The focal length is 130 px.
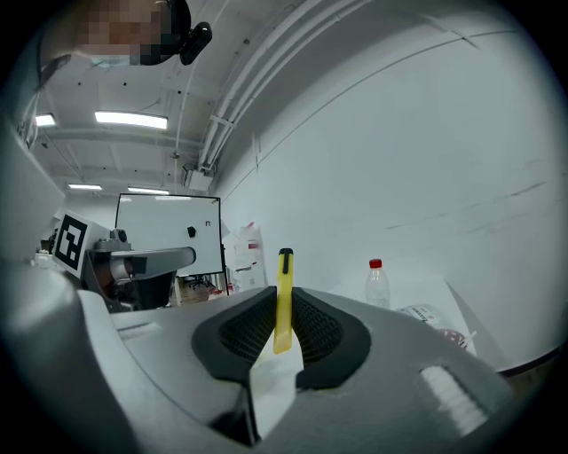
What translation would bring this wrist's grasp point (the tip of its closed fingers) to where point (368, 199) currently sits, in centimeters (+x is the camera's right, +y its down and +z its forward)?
(48.9, -19.5, 58.7)

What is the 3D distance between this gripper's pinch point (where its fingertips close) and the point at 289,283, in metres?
0.013

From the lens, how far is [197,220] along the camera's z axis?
51.17 inches

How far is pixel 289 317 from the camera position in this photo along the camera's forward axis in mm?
97

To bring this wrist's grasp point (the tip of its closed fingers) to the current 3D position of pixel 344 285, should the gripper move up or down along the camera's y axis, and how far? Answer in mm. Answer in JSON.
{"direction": "down", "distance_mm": 323}

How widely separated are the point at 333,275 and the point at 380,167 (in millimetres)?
735

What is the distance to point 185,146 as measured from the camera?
2271mm

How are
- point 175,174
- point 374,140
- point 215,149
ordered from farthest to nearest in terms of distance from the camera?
point 175,174, point 215,149, point 374,140

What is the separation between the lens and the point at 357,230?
74.3cm

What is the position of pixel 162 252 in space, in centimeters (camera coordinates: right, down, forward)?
(-13.9, 3.2, 12.0)

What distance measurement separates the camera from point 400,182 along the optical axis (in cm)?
55.7

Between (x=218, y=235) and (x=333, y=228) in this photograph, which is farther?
(x=218, y=235)

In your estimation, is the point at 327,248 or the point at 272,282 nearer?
the point at 327,248

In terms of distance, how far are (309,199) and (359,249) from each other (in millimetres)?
520

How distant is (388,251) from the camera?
1.991 ft

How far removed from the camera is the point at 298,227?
1.092 m

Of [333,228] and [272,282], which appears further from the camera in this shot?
[272,282]

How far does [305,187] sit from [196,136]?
2798 mm

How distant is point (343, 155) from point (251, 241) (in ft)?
3.927

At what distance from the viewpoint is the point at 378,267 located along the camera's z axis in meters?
0.283

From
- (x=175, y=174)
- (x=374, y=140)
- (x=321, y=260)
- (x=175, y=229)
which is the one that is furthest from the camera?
(x=175, y=174)

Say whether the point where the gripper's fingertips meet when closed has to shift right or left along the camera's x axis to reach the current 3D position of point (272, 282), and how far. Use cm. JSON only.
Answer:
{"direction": "left", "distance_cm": 11.8}

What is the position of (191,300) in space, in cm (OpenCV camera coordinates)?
(-204.2, 165.0, 235.1)

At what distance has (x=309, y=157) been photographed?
3.347ft

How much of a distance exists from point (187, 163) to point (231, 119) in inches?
73.53

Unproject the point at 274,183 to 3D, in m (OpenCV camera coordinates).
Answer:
(-0.106, -0.430, 1.347)

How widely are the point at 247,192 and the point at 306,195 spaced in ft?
3.465
